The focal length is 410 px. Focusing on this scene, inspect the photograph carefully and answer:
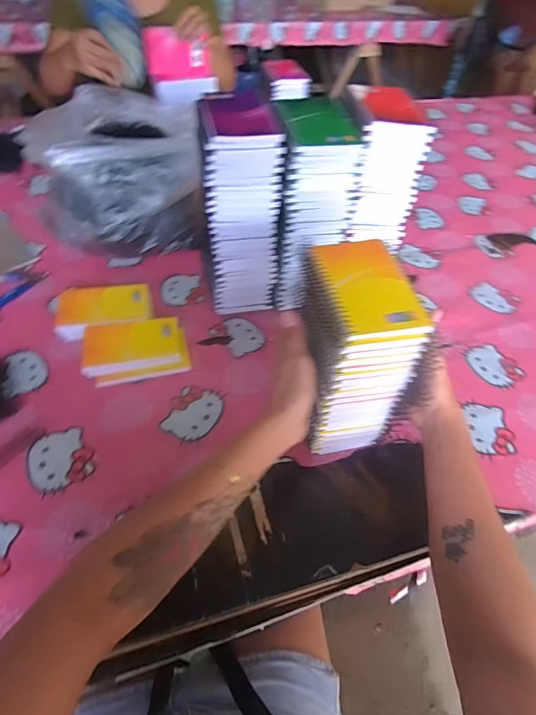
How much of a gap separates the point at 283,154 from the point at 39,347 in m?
0.45

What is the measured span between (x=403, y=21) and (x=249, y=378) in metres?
2.50

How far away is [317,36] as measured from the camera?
2046 mm

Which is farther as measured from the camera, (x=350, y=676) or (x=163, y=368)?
(x=350, y=676)

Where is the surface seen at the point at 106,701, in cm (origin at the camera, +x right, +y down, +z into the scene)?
(-20.1, 42.8, 51.1)

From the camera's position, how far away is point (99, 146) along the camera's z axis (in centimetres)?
61.0

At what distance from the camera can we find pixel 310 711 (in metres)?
0.51

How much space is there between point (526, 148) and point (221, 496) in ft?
4.43

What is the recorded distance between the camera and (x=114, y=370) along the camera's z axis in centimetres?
58.3

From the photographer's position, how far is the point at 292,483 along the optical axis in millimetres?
517

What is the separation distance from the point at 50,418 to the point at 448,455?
0.49 metres

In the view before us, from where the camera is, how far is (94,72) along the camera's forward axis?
86.1 centimetres

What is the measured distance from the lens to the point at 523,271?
31.77 inches

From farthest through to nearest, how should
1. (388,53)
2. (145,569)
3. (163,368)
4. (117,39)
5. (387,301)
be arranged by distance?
(388,53), (117,39), (163,368), (387,301), (145,569)

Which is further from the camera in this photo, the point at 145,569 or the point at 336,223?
the point at 336,223

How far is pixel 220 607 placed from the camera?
42.0 cm

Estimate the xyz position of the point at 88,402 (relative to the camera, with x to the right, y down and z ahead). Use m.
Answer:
(-0.245, 0.061, 0.562)

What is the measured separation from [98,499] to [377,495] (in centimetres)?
33.7

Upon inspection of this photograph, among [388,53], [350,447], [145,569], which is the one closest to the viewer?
[145,569]

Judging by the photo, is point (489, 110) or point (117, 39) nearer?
point (117, 39)

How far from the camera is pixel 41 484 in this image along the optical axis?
0.48 meters

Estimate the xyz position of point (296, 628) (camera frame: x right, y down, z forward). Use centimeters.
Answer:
(4.0, 38.3, 58.1)

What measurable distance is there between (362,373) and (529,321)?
0.48m
